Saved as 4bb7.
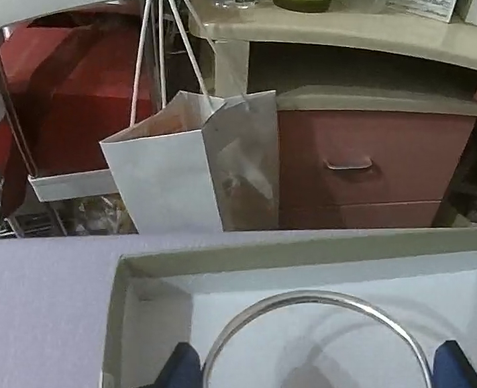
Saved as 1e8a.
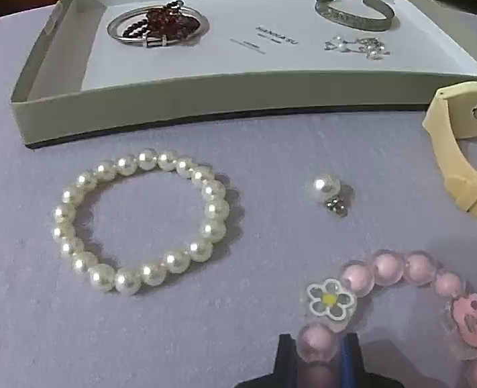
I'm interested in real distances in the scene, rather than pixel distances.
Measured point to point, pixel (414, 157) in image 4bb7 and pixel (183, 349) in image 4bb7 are 55.5 cm apart.
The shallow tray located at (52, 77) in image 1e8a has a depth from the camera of 22.1 cm.
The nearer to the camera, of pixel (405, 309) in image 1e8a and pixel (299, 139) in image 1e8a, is pixel (405, 309) in image 1e8a.
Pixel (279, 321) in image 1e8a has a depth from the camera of 13.4 cm.
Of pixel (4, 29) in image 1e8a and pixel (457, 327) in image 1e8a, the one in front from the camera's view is pixel (457, 327) in image 1e8a.
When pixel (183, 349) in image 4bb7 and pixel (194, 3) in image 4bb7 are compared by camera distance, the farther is pixel (194, 3) in image 4bb7.
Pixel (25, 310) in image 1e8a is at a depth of 13.3 cm.
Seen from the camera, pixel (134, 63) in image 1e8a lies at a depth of 24.3 cm.
